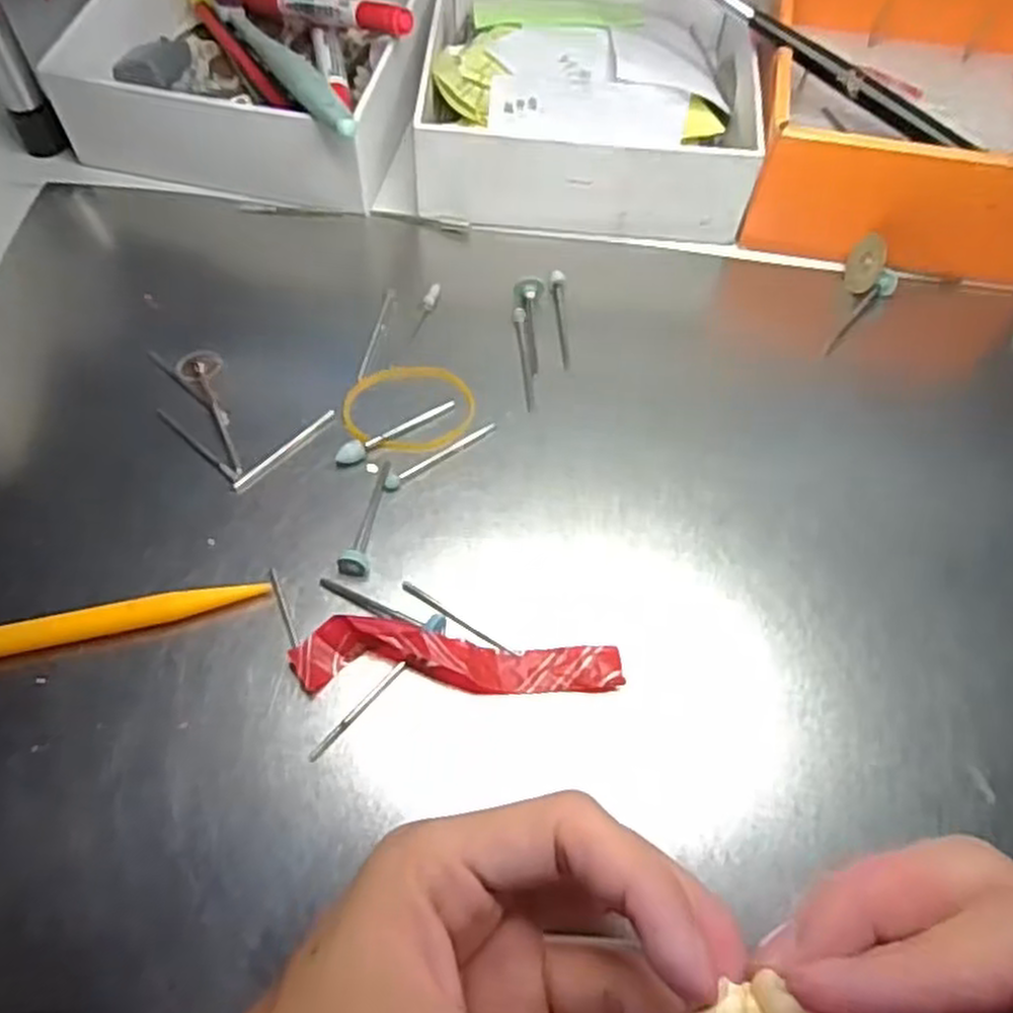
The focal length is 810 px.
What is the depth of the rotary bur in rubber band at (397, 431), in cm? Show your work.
Edges: (336, 466), (453, 400)
True span ~ 4.6 cm
Span in the image = sqrt((453 - 336)**2 + (466 - 400)**2) = 134 px
Depth = focal length * true span / span in the image = 810 * 4.6 / 134 = 27.8 cm
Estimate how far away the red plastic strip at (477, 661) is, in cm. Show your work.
Edges: (289, 654), (618, 654)
True span ~ 9.7 cm
Span in the image = 618 - 289 = 329 px
Depth = focal length * true span / span in the image = 810 * 9.7 / 329 = 23.9 cm
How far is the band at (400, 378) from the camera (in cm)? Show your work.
Edges: (340, 409), (475, 409)
True span ~ 4.8 cm
Span in the image = 475 - 340 = 135 px
Depth = focal length * true span / span in the image = 810 * 4.8 / 135 = 28.8 cm
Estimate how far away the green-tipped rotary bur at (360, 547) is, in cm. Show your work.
Edges: (379, 463), (355, 580)
True span ~ 3.9 cm
Span in the image = sqrt((379 - 355)**2 + (580 - 463)**2) = 119 px
Depth = focal length * true span / span in the image = 810 * 3.9 / 119 = 26.5 cm
